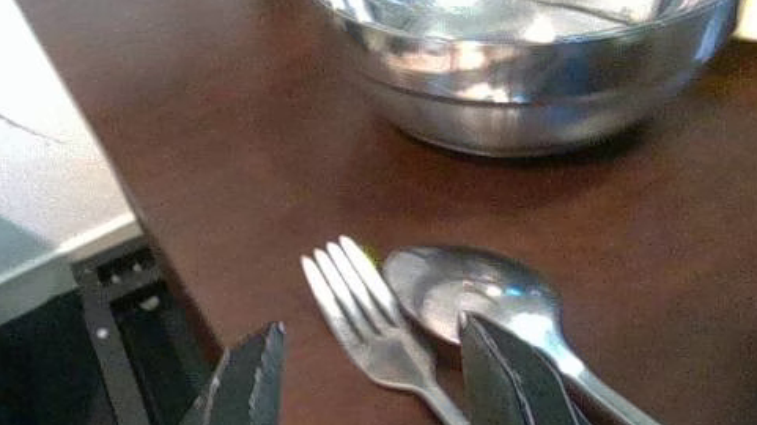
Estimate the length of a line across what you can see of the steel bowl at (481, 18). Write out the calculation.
True size: about 13.2 cm
Endpoints: (329, 18), (735, 18)
Apparent size = 735 - 329 = 406 px
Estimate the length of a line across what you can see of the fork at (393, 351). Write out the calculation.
True size: about 2.0 cm
Endpoints: (363, 371), (416, 337)
Apparent size = sqrt((416 - 363)^2 + (371 - 337)^2) = 63 px
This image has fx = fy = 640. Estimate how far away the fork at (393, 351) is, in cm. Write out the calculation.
Depth = focal length * true size / apparent size = 640 * 2.0 / 63 = 20.3 cm
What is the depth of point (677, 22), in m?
0.193
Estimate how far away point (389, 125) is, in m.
0.286
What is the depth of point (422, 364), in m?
0.193
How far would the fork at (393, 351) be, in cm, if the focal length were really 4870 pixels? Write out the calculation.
Depth = focal length * true size / apparent size = 4870 * 2.0 / 63 = 154.6 cm
